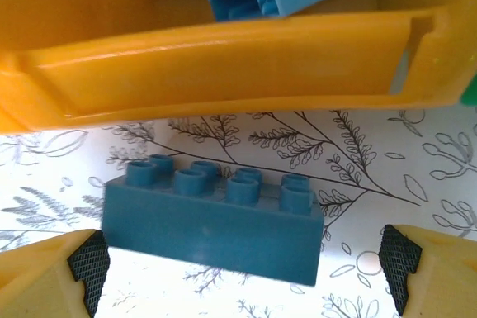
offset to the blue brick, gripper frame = 0.009m left; 0.007m up; 0.001m back
